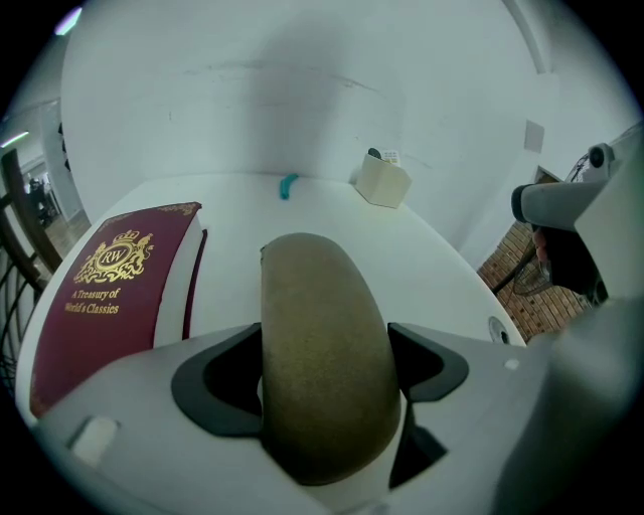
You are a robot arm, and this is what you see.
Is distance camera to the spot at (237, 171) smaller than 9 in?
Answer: no
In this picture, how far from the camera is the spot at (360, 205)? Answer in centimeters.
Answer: Around 32.7 cm.
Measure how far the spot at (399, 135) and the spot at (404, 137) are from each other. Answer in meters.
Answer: Best guess: 0.017 m.
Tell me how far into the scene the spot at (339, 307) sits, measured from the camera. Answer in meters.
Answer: About 0.082 m from the camera.
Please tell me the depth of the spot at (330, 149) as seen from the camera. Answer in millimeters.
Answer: The spot at (330, 149) sits about 360 mm away.
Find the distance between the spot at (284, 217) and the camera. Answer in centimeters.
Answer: It's roughly 23.0 cm from the lens.
